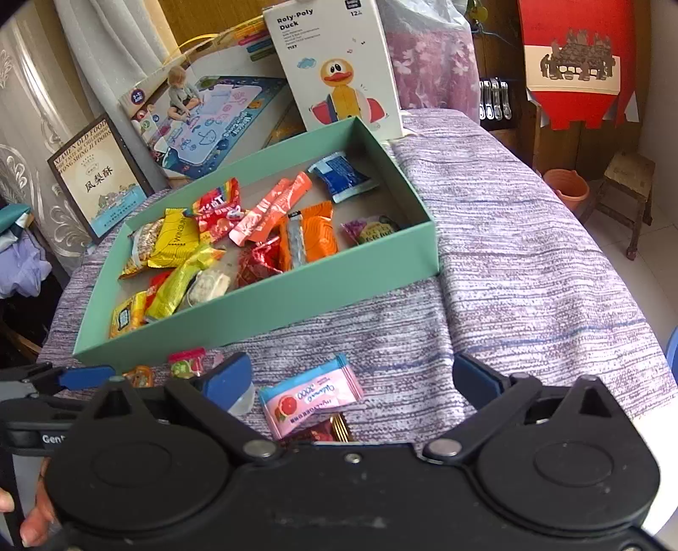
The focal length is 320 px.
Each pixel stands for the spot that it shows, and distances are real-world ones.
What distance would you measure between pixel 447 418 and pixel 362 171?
0.29 m

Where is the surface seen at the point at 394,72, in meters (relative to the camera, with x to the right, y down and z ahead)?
(0.078, -0.369, 0.470)

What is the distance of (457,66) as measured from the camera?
454mm

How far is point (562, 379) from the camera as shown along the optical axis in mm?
175

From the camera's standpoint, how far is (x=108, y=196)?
0.48 meters

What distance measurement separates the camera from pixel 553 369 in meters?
0.18

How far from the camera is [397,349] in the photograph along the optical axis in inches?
8.69

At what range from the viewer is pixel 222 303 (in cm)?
22.0

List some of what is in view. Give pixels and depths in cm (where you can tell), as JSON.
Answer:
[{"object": "green box", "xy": [271, 303], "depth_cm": 23.3}, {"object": "stool", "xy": [627, 187]}, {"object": "orange pot", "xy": [566, 189], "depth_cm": 85.2}, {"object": "pink grapefruit packet", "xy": [312, 396], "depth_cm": 20.0}, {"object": "red-and-gold packet", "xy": [326, 430], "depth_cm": 19.1}]

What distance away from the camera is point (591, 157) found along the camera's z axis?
0.81m

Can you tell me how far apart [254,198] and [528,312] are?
0.34 m

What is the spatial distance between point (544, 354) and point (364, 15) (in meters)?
0.40

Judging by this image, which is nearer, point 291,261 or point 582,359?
point 582,359

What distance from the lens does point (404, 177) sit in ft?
0.82

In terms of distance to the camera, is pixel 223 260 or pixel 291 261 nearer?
pixel 291 261

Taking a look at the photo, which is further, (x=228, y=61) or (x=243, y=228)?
(x=228, y=61)

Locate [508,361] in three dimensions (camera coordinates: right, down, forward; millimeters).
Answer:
(106, 55, 189)

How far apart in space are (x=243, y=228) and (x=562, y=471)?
354 mm
